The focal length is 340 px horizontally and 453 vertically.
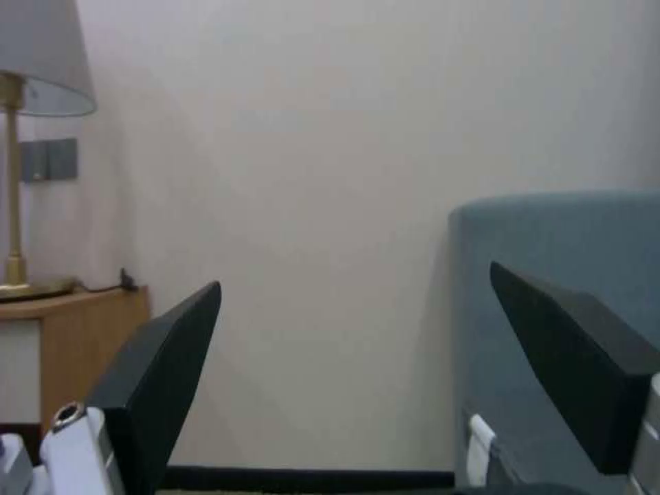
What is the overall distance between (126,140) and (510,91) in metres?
1.041

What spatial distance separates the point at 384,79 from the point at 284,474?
0.833 m

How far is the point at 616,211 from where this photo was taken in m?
0.677

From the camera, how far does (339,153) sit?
0.895 meters

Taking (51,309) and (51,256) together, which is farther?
(51,256)

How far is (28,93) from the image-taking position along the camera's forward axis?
771 mm

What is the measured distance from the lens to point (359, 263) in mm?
894

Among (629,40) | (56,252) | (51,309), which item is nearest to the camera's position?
(51,309)

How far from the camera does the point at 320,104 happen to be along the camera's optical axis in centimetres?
89.8

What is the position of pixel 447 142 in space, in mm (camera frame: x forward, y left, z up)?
(867, -300, 192)

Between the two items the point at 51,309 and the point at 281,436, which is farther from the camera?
the point at 281,436

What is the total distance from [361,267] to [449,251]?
0.223m

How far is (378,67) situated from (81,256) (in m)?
0.925

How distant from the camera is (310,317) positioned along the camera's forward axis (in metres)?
0.907

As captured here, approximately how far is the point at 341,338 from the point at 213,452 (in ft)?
1.420

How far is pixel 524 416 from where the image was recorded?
519mm

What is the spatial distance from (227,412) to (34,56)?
75.3cm

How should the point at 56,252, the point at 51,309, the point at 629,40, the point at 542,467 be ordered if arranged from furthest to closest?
the point at 56,252 > the point at 629,40 > the point at 51,309 > the point at 542,467

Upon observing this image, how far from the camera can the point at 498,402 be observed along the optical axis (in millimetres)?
574

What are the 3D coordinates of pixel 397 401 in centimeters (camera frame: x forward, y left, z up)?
(88.9, -17.8, -31.4)

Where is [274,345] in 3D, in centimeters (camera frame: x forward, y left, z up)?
(91.7, 15.0, -20.9)

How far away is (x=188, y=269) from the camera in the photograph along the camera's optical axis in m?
0.937
